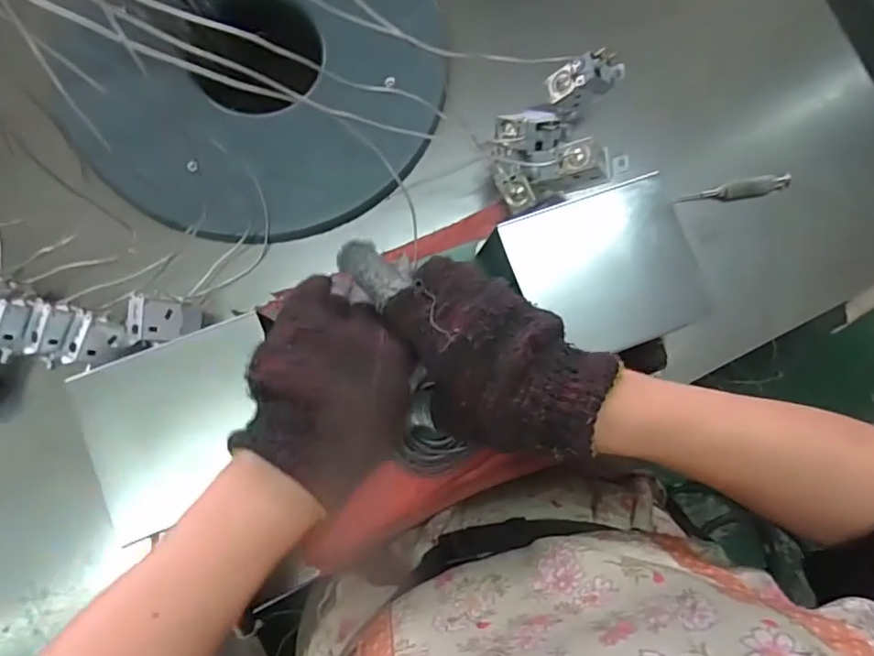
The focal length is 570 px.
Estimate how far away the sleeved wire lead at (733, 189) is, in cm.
50.1
